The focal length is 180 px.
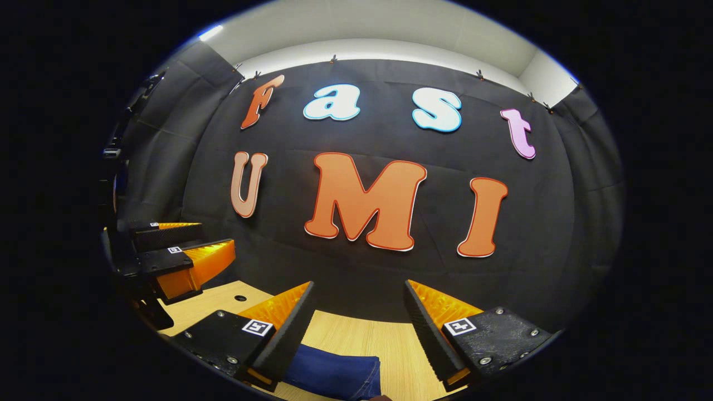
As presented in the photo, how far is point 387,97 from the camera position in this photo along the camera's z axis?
65.0 centimetres

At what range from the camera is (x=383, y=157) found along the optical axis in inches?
23.97

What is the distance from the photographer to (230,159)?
76.8 cm

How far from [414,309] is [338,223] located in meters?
0.53

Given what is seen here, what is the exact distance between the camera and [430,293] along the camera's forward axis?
11.3cm

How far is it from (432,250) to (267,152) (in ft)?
2.68

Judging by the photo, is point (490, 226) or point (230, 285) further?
point (230, 285)

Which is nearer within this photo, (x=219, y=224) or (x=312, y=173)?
(x=312, y=173)

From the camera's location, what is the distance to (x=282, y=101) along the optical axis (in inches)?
29.44

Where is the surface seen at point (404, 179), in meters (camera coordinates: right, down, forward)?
(0.159, -0.099, 0.581)

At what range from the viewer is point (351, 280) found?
624 mm

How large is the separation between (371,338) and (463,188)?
27.74 inches

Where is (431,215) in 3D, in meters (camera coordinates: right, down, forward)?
(0.253, 0.036, 0.569)

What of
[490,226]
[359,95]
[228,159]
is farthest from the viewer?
[228,159]

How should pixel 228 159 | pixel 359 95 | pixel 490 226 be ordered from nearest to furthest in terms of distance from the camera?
pixel 490 226 < pixel 359 95 < pixel 228 159

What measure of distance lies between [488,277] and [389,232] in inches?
19.39

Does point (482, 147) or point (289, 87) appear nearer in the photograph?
point (482, 147)

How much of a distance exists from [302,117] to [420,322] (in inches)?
34.14

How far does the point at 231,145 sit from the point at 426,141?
3.270ft

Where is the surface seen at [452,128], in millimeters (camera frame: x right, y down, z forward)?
(383, -352, 585)

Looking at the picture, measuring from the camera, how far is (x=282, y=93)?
2.486ft

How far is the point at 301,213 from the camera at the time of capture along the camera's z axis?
2.122 ft

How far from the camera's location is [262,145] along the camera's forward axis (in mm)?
723
